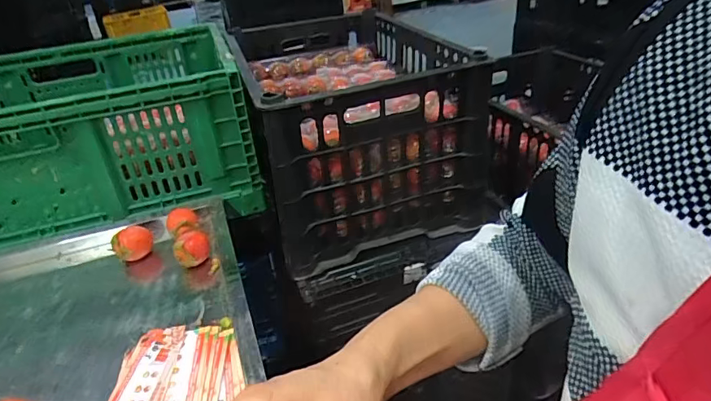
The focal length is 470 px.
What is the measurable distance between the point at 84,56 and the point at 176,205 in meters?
0.403

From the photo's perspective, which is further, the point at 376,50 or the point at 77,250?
the point at 376,50

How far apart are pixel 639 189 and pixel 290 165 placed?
0.476 meters

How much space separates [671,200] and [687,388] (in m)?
0.073

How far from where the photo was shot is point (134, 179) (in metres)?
0.636

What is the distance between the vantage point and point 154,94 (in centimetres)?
57.7

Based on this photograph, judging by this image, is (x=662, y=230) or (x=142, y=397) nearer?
(x=662, y=230)

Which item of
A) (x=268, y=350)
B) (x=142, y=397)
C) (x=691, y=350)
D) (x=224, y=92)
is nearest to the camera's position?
(x=691, y=350)

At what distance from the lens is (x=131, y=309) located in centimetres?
51.4

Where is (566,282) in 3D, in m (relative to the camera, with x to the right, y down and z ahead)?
(0.160, 0.062, 0.365)

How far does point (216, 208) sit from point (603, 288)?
505mm

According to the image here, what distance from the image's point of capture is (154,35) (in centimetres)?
87.5

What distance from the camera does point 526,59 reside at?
1.121 m

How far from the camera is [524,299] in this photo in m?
0.376

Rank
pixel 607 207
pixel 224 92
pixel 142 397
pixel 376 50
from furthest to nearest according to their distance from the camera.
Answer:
pixel 376 50, pixel 224 92, pixel 142 397, pixel 607 207

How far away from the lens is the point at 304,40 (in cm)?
99.4

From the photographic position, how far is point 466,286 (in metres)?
0.365

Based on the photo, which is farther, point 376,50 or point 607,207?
point 376,50

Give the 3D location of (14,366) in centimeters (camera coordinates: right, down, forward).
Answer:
(-34.1, 16.5, 46.0)

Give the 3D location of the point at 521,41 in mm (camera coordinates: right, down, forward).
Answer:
(814, -781, 2319)

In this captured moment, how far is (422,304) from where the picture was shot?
34.8cm

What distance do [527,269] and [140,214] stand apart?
1.714 ft

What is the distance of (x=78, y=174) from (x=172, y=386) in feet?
1.130
